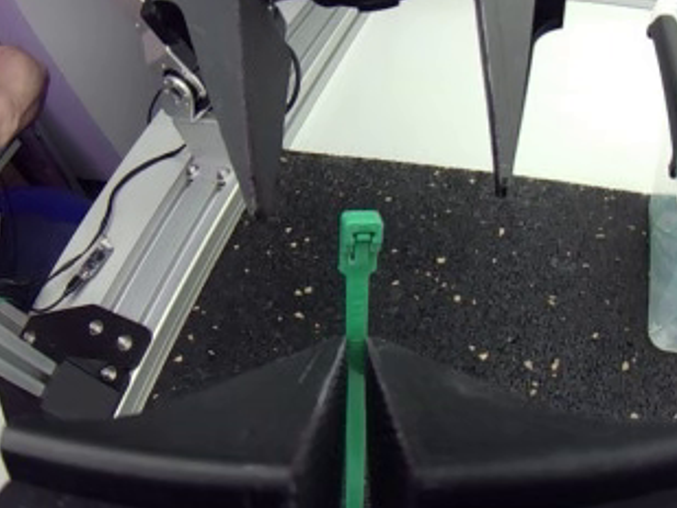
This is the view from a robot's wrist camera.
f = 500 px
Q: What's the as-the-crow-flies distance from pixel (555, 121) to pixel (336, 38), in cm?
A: 29.2cm
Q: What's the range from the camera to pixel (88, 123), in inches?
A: 55.0in
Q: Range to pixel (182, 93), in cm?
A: 39.0cm
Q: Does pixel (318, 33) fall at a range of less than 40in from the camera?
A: Yes
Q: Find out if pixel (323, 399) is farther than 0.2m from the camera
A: No
